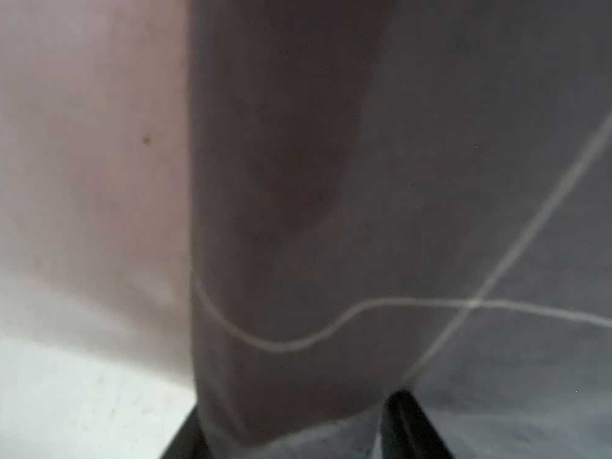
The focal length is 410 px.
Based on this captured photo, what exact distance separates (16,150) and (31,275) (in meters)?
0.026

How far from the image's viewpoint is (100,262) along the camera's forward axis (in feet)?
0.233

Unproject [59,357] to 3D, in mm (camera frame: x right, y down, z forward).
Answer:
(-53, 25, 91)

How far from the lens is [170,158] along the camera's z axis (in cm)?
5.6

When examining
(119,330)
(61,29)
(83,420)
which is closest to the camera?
(61,29)

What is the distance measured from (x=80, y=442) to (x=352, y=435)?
0.265 feet

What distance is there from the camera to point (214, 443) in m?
0.083

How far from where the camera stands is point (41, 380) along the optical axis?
0.321 ft

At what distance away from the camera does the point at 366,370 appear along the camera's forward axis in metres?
0.079

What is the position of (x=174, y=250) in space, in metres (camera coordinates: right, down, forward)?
(-0.022, 0.003, 0.069)

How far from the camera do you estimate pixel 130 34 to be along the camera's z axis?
0.045 meters

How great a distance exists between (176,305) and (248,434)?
2.7cm

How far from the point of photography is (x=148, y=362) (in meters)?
0.093

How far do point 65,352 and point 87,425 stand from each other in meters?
0.035

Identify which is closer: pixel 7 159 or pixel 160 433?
pixel 7 159

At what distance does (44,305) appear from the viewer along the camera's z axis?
7.9 cm

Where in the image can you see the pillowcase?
[608, 138]

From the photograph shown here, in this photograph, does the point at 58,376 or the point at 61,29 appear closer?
the point at 61,29
